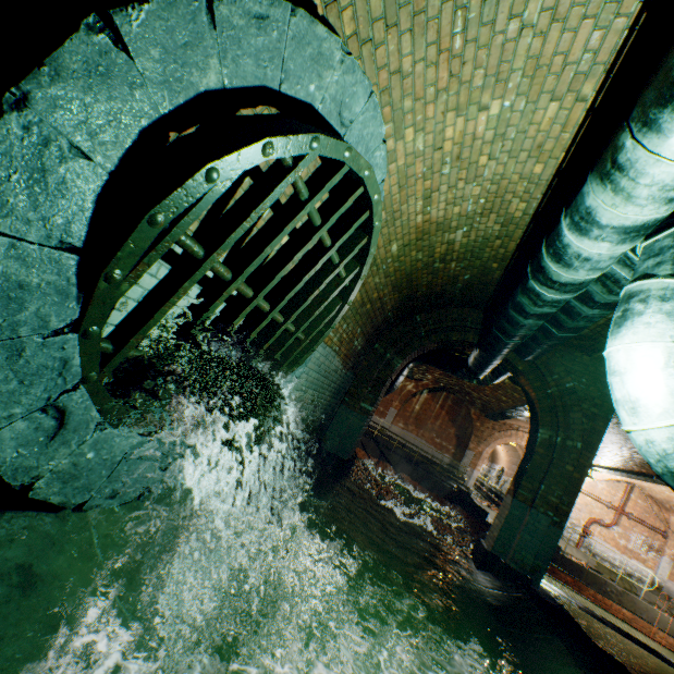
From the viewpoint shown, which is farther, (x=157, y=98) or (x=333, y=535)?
(x=333, y=535)

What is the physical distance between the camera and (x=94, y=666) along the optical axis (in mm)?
1639

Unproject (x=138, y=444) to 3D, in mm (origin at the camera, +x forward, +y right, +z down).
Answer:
(2319, -1326, 723)

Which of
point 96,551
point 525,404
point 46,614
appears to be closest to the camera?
point 46,614

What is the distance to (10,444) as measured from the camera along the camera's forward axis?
5.08ft

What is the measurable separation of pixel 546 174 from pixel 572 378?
193 inches

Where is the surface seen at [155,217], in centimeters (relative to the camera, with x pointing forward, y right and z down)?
(149, -78, -51)

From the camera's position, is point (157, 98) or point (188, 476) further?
point (188, 476)

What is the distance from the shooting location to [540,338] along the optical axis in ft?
19.5

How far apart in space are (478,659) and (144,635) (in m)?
3.47

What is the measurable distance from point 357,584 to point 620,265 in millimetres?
4465

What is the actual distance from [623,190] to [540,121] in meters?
1.23

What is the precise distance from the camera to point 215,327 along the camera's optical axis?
8.28 ft

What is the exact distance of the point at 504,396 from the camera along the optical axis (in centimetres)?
1376

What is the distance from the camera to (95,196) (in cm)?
141

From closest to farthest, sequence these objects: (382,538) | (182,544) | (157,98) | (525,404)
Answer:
(157,98), (182,544), (382,538), (525,404)

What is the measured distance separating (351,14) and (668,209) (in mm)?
2399

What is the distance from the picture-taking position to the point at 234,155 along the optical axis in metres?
1.59

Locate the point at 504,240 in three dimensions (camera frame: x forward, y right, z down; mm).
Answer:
(4926, 2360, -1361)

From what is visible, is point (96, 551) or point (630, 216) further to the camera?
point (630, 216)

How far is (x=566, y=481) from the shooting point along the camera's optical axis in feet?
21.3

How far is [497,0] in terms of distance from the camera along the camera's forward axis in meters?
2.26

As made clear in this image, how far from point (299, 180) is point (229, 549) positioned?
304 centimetres
